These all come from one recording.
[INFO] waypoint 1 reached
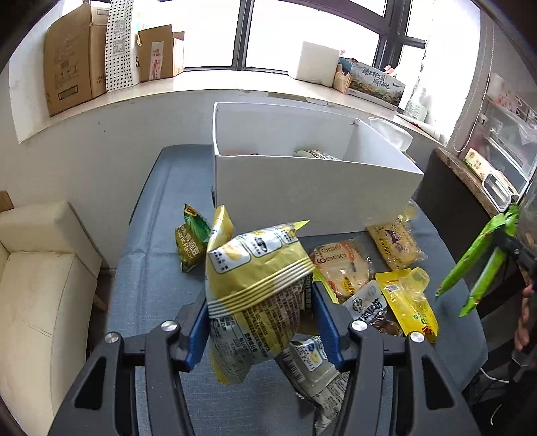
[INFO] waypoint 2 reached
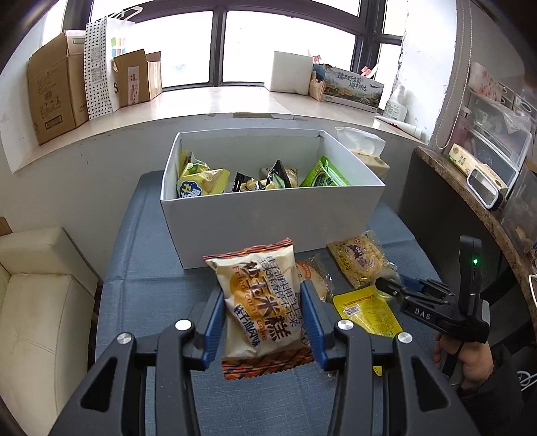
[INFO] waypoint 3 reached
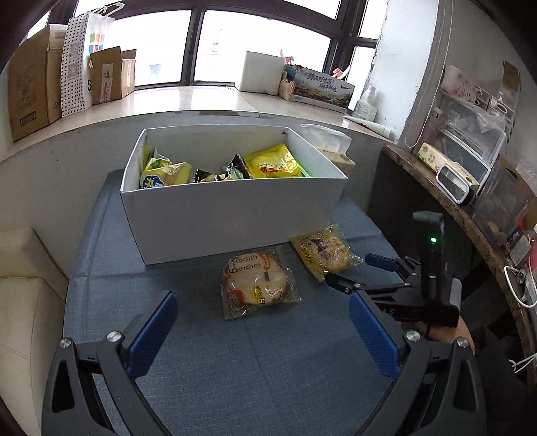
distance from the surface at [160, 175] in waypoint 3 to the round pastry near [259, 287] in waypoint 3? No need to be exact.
20 centimetres
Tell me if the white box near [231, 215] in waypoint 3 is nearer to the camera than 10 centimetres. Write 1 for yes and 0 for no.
0
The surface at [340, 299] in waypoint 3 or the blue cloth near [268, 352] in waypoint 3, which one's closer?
the blue cloth near [268, 352] in waypoint 3
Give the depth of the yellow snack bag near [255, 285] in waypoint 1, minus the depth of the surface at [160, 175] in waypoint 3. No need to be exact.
-16 centimetres
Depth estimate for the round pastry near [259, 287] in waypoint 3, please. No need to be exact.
24 centimetres
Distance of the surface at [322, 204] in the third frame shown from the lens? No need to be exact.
29 centimetres
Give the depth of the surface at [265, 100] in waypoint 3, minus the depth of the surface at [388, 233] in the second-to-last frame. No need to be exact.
21 centimetres
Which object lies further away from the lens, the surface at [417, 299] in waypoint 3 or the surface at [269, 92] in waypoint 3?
the surface at [269, 92] in waypoint 3
